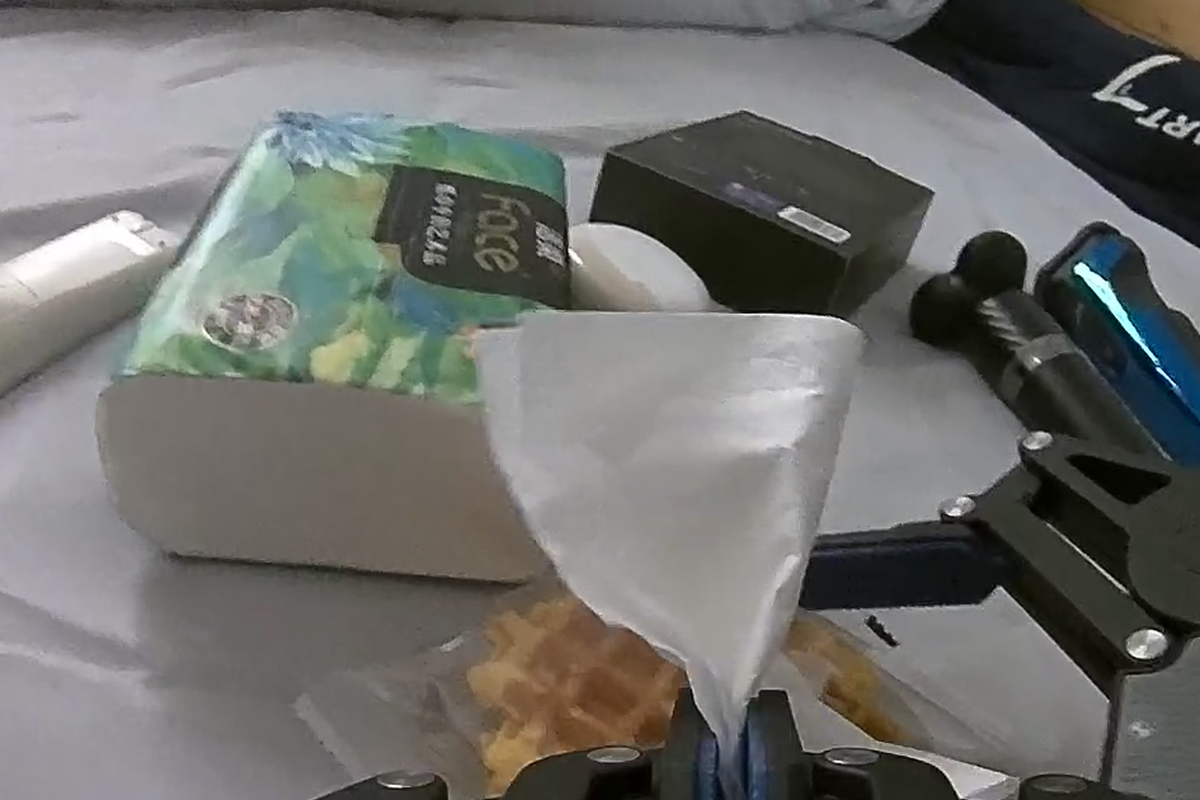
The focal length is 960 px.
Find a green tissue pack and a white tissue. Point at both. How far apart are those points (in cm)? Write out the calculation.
Green tissue pack: at (344, 335), depth ≈ 17.3 cm
White tissue: at (687, 488), depth ≈ 14.8 cm
Difference across the image ≈ 7.5 cm
Depth difference = 17.3 - 14.8 = 2.5 cm
Total distance = √(difference across the image² + depth difference²) = √(7.5² + 2.5²) = 7.9 cm
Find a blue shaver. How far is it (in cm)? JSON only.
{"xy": [1144, 348], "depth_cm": 37.1}
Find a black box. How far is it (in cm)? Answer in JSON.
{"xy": [763, 208], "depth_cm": 32.4}
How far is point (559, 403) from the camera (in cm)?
15.1
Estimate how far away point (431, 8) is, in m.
0.571
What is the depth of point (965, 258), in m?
0.364
